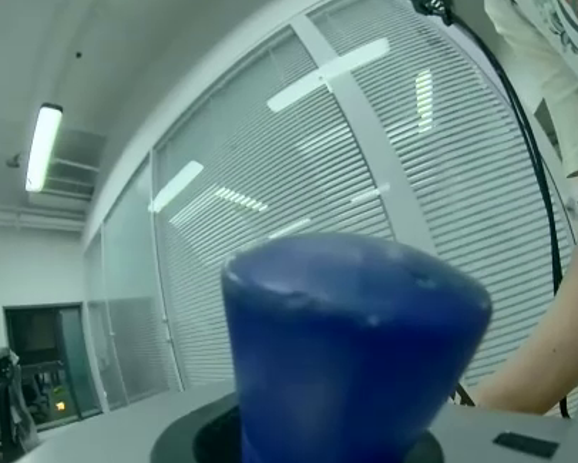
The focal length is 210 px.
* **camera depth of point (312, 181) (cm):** 76.1
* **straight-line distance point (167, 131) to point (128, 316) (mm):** 1474
